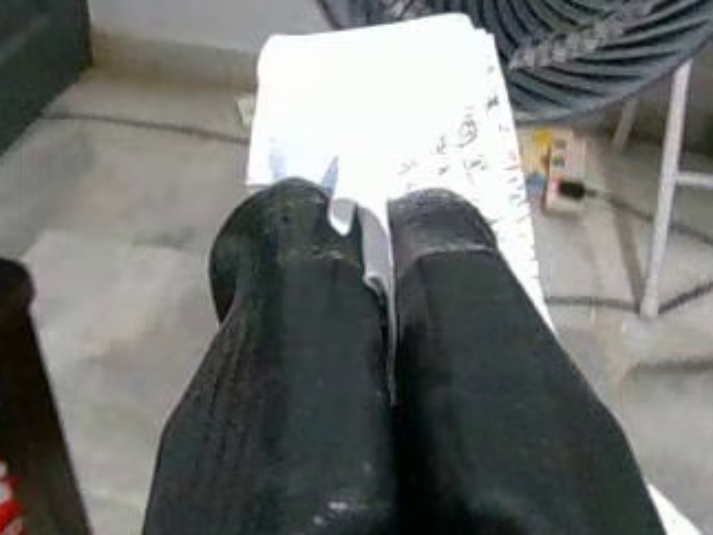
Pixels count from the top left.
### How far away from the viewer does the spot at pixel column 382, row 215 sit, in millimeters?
98 mm

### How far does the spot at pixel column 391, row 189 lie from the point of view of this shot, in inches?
4.6 in

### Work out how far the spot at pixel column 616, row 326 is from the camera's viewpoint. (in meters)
1.160 m

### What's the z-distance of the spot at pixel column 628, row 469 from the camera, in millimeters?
66 mm

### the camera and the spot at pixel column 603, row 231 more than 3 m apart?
No

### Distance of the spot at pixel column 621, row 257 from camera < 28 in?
No

